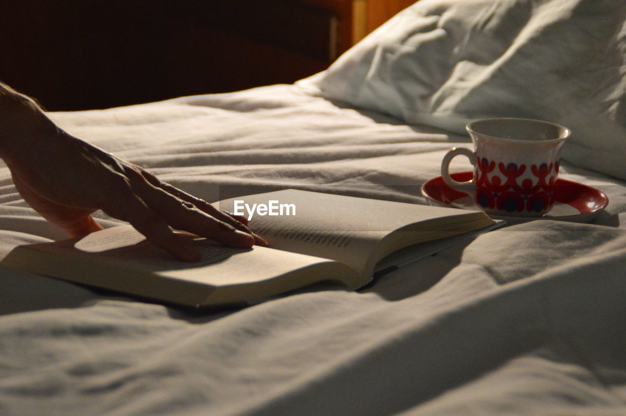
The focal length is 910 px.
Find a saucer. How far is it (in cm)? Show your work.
Location: (561, 210)
Edges: (422, 192), (607, 205)
Apparent span = √((607 - 422)² + (205 - 192)²) = 185 px
Real span ≈ 14.6 cm
Distance from the camera = focal length · real span / apparent span = 910 · 14.6 / 185 = 71.8 cm
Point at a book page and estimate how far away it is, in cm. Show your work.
Location: (175, 275)
Edges: (5, 257), (363, 283)
Apparent span = √((363 - 5)² + (283 - 257)²) = 359 px
Real span ≈ 21.7 cm
Distance from the camera = focal length · real span / apparent span = 910 · 21.7 / 359 = 55.0 cm
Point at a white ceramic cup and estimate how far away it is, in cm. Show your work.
Location: (511, 164)
Edges: (446, 183), (570, 134)
Apparent span = √((570 - 446)² + (183 - 134)²) = 133 px
Real span ≈ 10.2 cm
Distance from the camera = focal length · real span / apparent span = 910 · 10.2 / 133 = 69.8 cm
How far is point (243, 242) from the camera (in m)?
0.580
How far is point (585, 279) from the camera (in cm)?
52.7
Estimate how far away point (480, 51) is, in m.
0.928
